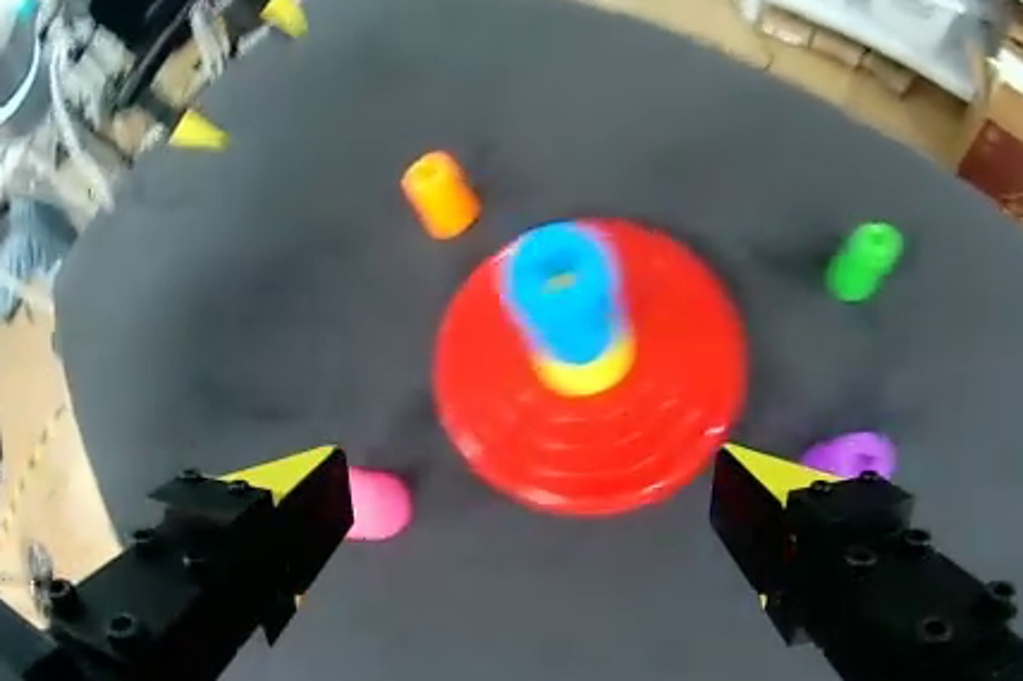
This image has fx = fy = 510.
> Is the orange cylinder at <440, 197> at a larger or smaller distance from the camera than the blue cylinder at <558, 271>? Say farther or closer.
farther
> Is the orange cylinder at <440, 197> narrow enough to fit in the gripper, which opens to 90 millimeters? Reply YES or NO.
YES
